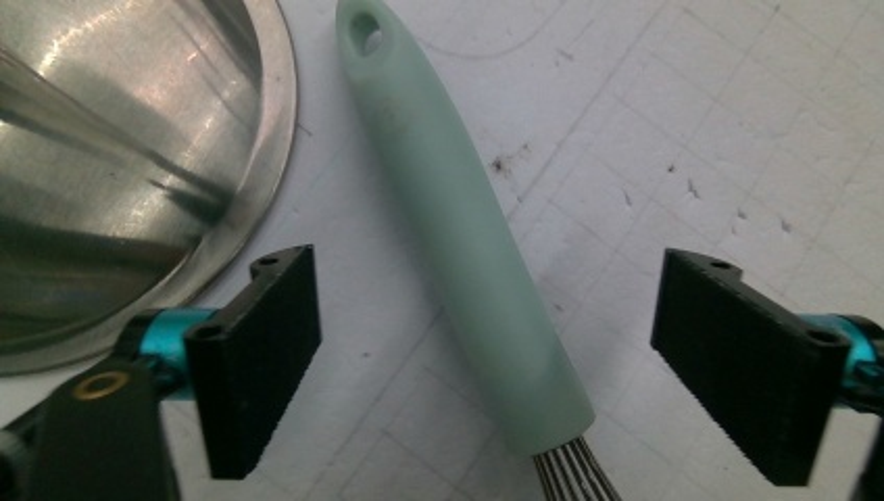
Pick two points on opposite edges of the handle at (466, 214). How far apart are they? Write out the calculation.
True size ≈ 2.2 cm
Edge pixels: (416, 237), (496, 201)
Size in the image = √((496 − 416)² + (237 − 201)²) = 88 px
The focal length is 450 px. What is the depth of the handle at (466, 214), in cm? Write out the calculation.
Distance from the camera = focal length × true size ÷ size in the image = 450 × 2.2 ÷ 88 = 11.3 cm
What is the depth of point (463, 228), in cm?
11.0
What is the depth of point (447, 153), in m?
0.113
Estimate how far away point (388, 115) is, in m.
0.116
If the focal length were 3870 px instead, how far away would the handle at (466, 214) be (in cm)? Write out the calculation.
Distance from the camera = focal length × true size ÷ size in the image = 3870 × 2.2 ÷ 88 = 96.8 cm
